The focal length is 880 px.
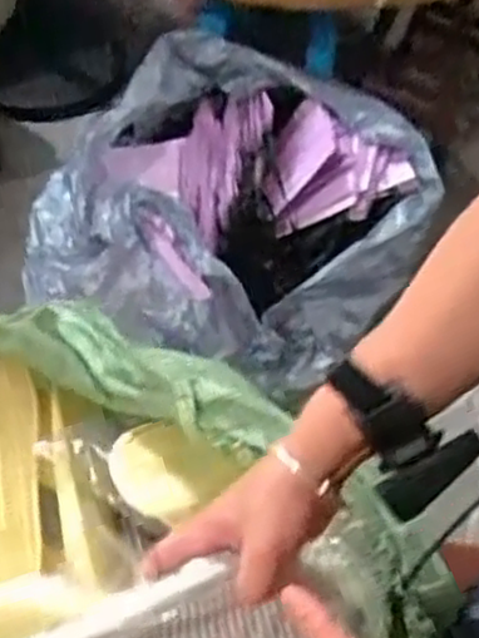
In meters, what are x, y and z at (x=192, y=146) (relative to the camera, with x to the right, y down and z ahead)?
(-0.089, -0.318, 1.661)

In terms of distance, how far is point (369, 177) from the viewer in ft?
5.339

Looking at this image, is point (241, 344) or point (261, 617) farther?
point (241, 344)

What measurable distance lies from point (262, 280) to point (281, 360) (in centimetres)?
14.8

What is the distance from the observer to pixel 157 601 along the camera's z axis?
503 millimetres

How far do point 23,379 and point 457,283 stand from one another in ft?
1.495

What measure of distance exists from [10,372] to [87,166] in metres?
0.830

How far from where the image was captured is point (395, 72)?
2068 millimetres

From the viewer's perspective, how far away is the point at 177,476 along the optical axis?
2.470ft

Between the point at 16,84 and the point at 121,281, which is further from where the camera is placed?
the point at 16,84

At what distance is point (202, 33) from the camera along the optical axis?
67.74 inches

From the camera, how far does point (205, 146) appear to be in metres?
1.665

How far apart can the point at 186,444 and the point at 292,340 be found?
817mm

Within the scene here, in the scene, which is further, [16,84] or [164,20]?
[164,20]

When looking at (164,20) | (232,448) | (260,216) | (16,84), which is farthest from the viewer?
(164,20)

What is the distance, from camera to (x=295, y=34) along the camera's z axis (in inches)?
73.32

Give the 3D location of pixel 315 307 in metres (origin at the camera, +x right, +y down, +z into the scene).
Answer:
(0.134, -0.018, 1.592)

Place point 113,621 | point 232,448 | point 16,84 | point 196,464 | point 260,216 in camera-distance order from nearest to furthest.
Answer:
point 113,621, point 232,448, point 196,464, point 260,216, point 16,84

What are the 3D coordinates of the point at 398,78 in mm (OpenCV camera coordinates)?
(353, -536, 2065)

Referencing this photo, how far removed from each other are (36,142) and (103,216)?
630mm

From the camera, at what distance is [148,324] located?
1.473 m

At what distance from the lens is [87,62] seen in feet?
6.970

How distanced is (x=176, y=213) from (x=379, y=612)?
0.996 meters
